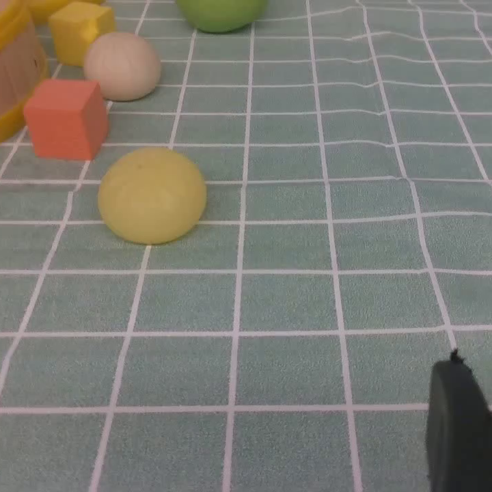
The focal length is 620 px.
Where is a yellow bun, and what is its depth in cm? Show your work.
Location: (152, 195)
Edges: (98, 196), (206, 196)
Span in pixels = 206 − 98 = 108 px
Actual span ≈ 5.5 cm
Depth = focal length × actual span / span in pixels = 620 × 5.5 / 108 = 31.6 cm
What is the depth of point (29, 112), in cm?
37.4
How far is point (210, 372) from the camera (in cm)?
25.9
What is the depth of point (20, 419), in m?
0.25
